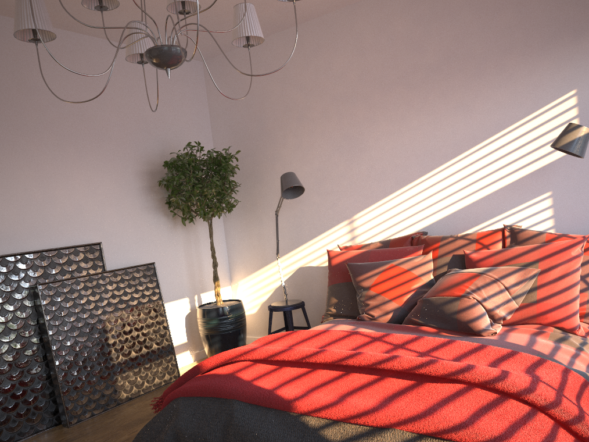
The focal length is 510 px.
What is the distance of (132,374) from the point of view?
3.97 m

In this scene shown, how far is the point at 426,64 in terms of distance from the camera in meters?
3.97

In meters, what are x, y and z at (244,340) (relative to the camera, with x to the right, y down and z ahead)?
(-0.45, 1.08, 4.62)

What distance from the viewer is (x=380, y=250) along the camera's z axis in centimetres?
379

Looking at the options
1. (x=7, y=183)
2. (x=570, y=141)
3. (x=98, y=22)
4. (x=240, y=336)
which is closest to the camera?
(x=570, y=141)

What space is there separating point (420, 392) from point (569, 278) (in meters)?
1.43

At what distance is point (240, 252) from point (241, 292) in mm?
418

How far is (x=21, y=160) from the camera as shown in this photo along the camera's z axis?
3.72m

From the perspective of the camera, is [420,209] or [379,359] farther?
[420,209]

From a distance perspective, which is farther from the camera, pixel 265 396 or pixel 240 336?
pixel 240 336

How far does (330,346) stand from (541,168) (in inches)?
80.8

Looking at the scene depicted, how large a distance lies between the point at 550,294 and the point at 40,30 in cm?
287

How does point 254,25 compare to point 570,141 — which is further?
point 570,141

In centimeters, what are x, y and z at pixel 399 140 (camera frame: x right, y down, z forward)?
(84, -64, 414)

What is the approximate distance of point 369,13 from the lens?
4.21m

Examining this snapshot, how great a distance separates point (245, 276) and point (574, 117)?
320 centimetres

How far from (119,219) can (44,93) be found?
110 cm

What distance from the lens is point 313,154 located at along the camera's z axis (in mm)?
4620

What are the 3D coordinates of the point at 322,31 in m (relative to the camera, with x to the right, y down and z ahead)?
(0.23, -1.61, 4.47)

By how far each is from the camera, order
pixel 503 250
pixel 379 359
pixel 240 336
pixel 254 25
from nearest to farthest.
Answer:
pixel 379 359 < pixel 254 25 < pixel 503 250 < pixel 240 336

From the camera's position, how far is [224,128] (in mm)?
5208

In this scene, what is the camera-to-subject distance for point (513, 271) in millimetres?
2956

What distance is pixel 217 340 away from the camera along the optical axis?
14.7 ft
